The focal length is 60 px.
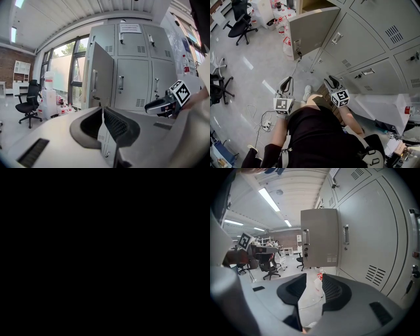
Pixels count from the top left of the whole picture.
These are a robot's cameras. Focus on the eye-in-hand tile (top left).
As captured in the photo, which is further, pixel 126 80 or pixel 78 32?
pixel 78 32

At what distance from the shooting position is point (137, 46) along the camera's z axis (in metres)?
0.401

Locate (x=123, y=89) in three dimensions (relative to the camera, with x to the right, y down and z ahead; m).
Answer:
(0.148, 0.047, 0.441)

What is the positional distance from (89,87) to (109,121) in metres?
0.182

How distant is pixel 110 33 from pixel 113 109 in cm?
66.6

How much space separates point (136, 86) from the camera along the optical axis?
0.416m

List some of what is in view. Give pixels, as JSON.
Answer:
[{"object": "white notice", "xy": [130, 28]}]

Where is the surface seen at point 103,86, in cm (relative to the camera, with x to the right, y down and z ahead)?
(-1.2, 1.5, 34.5)

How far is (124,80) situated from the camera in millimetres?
438

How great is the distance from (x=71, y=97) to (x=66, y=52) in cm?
162.0

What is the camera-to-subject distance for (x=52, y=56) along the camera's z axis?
1883mm

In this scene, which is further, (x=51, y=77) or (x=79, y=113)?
(x=51, y=77)

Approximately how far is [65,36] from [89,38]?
181.8cm

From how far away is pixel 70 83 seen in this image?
1503mm

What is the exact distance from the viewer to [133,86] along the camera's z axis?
423mm

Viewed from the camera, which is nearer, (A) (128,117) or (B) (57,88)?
(A) (128,117)

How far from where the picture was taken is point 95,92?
285mm

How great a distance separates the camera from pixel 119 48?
1.446 ft
